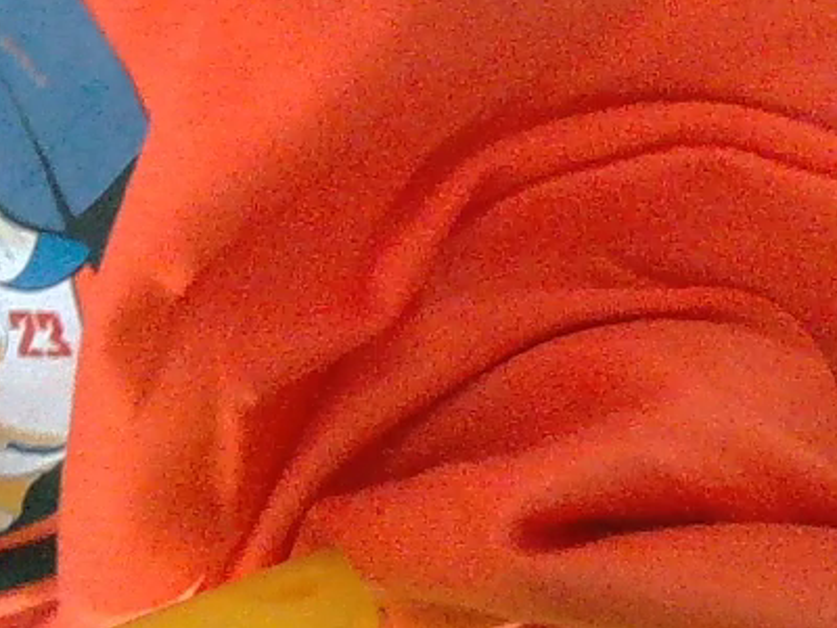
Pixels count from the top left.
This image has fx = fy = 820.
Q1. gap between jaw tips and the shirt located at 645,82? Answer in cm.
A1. 5.8 cm

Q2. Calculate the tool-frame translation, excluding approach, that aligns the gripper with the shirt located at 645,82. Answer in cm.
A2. 1.6 cm right / 5.4 cm up

